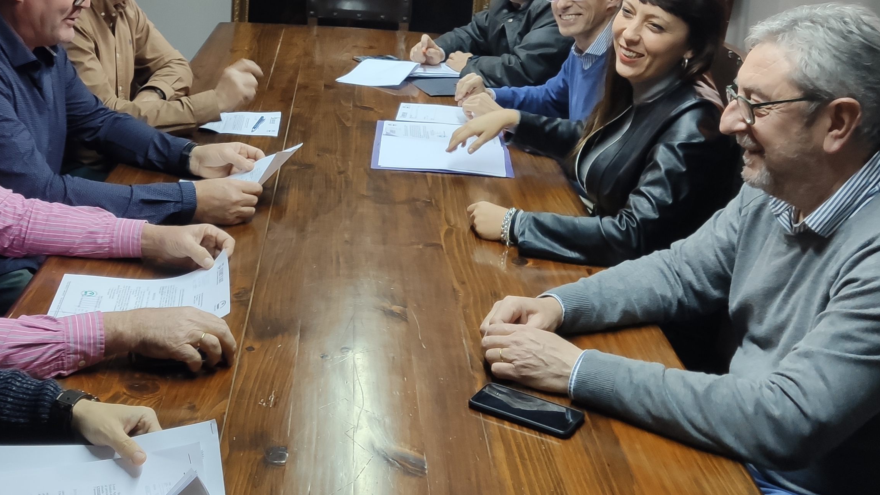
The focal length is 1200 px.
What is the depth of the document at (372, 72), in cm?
388.1
